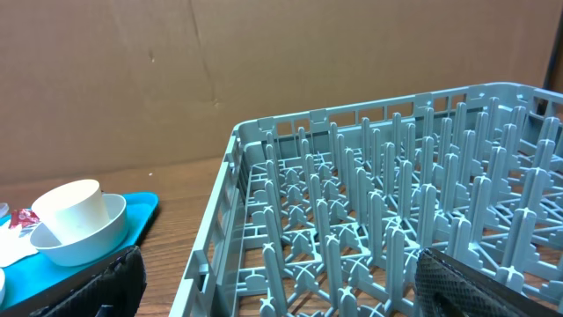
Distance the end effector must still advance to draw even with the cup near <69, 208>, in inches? 8.6
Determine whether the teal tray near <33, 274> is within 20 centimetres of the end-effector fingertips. No
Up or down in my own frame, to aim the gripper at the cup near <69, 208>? down
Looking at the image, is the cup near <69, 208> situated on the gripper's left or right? left
